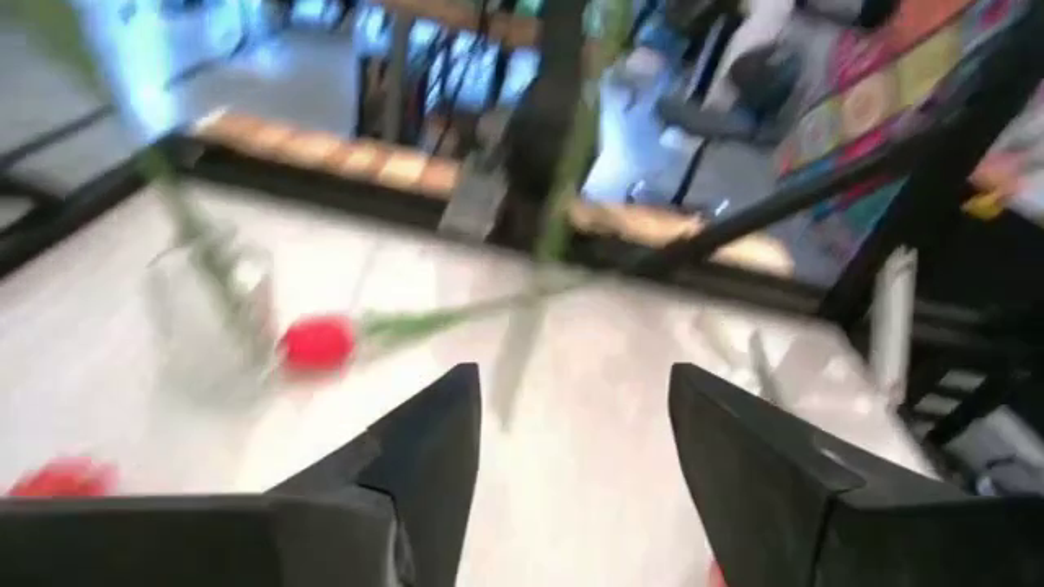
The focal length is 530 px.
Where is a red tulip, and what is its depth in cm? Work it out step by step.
Position in the image: (318, 341)
Edges: (314, 316), (320, 374)
Apparent size = √((320 − 314)² + (374 − 316)²) = 58 px
True size ≈ 4.1 cm
Distance = focal length × true size / apparent size = 530 × 4.1 / 58 = 37.5 cm
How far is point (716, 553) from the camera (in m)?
0.086
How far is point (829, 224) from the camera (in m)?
2.959
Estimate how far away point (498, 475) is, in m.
0.334
